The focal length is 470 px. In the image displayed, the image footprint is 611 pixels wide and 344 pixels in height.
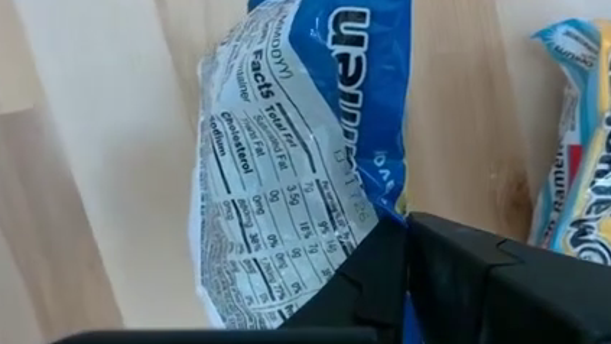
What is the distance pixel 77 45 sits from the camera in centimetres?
17.2

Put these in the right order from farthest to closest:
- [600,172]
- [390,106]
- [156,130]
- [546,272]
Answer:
[156,130] → [600,172] → [390,106] → [546,272]

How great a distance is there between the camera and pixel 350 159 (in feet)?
0.35

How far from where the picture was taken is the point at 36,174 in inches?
6.98

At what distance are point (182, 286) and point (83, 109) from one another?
75 mm

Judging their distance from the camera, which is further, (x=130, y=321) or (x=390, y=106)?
(x=130, y=321)

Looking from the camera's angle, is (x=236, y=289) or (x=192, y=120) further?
(x=192, y=120)

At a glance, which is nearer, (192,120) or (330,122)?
(330,122)

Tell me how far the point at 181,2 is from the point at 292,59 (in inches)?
3.31

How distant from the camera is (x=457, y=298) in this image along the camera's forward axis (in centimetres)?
6.7

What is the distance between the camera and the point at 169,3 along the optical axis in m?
0.17

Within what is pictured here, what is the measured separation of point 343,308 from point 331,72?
2.29 inches

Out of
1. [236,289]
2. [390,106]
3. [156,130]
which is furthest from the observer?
[156,130]

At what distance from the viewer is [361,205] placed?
0.11 meters

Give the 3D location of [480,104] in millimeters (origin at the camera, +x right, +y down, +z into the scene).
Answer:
(73, -28, 187)

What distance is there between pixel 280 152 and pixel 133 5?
0.315 feet

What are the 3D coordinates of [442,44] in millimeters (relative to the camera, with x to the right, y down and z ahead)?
(55, -52, 182)

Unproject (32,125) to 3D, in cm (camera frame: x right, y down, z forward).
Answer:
(-9.5, -1.7, 17.5)

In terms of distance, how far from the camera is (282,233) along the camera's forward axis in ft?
0.39

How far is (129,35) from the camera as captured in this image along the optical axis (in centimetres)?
17.3

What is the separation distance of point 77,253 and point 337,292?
0.472ft

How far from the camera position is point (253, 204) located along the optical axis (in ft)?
0.40
